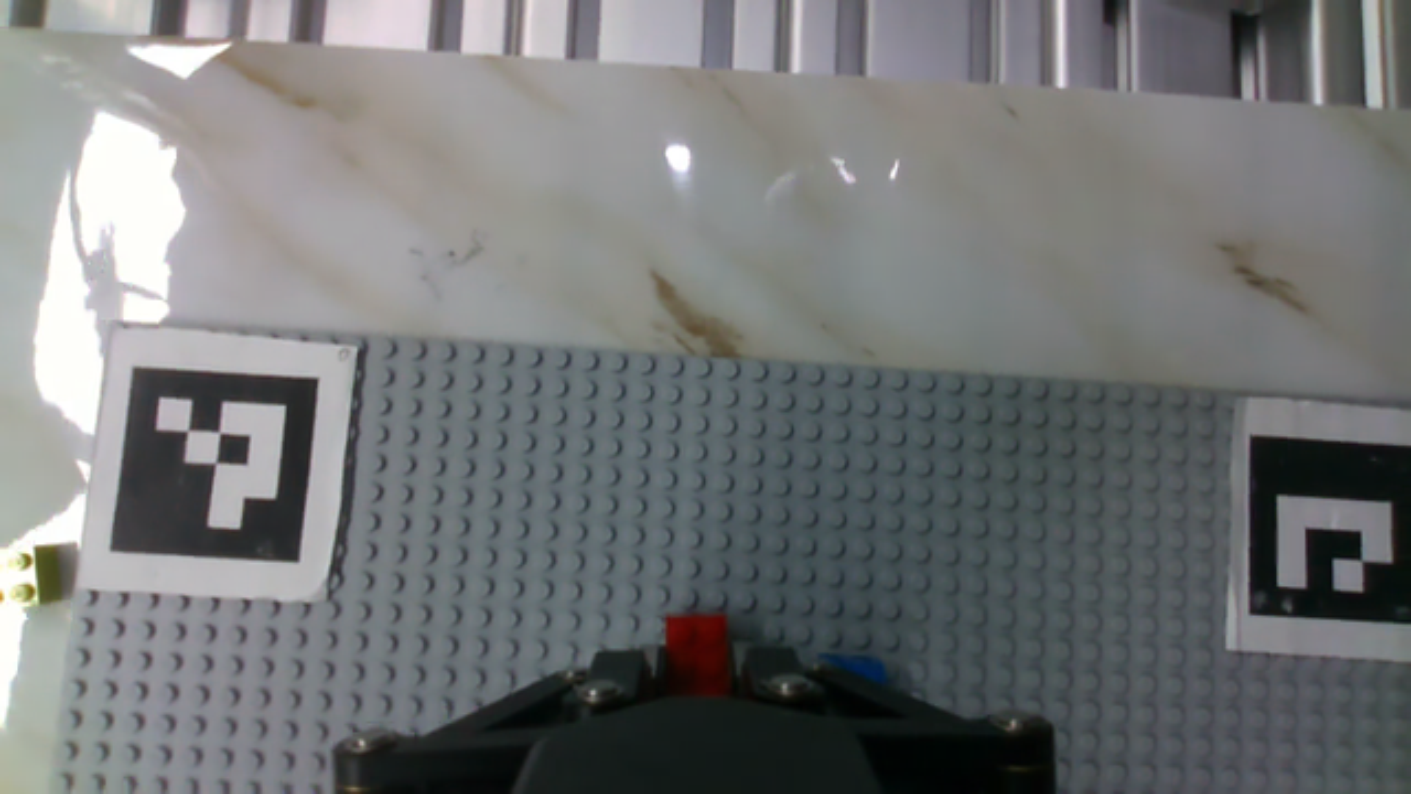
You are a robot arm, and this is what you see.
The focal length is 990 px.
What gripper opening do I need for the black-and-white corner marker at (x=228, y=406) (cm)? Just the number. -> 6.5
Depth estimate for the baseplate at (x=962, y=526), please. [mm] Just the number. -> 280
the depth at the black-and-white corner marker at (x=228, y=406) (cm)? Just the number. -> 27.2
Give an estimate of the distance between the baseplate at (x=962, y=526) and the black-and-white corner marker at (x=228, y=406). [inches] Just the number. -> 8.1
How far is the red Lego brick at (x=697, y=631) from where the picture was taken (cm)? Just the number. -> 25.8
